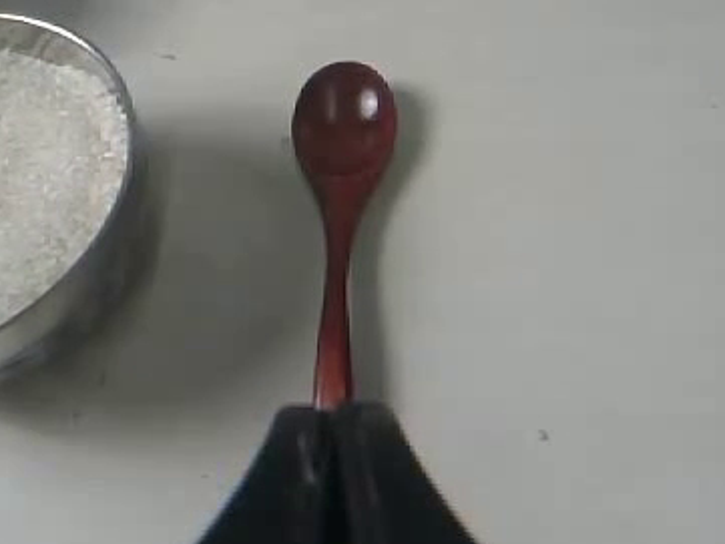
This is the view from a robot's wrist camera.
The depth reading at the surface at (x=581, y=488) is 305 mm.
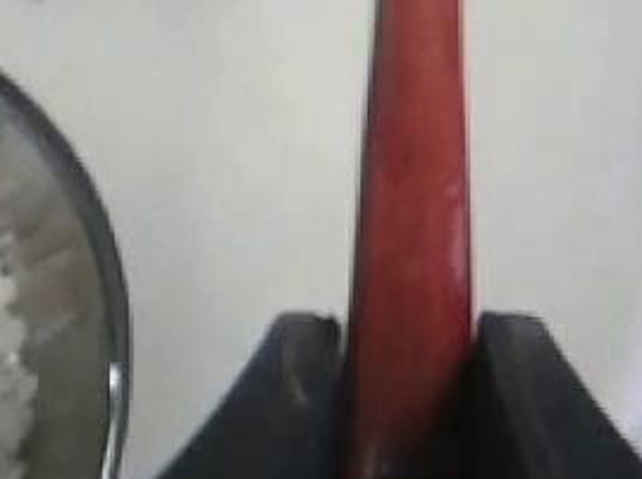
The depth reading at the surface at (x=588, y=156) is 485 mm.
